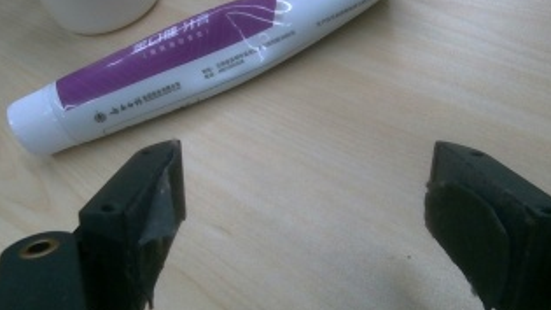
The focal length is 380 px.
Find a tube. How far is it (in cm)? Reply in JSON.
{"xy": [221, 46], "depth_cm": 17.0}
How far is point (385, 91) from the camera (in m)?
0.172
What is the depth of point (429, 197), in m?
0.095
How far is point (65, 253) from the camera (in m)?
0.062
